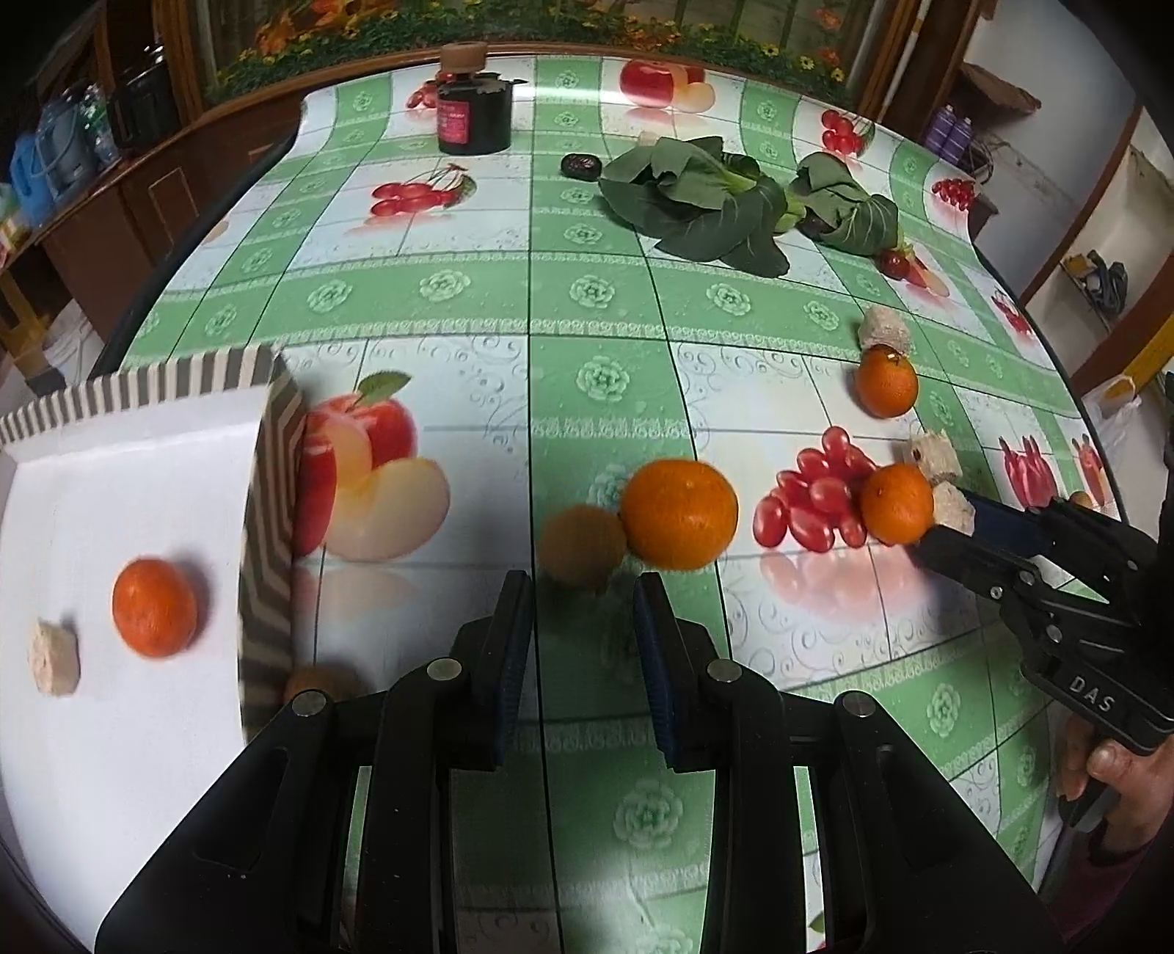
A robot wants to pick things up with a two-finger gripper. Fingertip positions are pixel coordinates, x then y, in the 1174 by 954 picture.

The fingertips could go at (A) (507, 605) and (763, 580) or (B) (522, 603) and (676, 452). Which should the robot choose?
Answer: B

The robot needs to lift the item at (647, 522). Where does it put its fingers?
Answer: [[649, 453], [652, 614]]

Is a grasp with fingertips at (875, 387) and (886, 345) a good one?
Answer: No

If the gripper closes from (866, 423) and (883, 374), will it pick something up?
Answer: Yes

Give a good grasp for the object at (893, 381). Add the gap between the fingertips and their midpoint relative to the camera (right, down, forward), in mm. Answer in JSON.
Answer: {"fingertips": [[813, 370], [930, 420]], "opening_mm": 76, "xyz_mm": [141, -40, 180]}

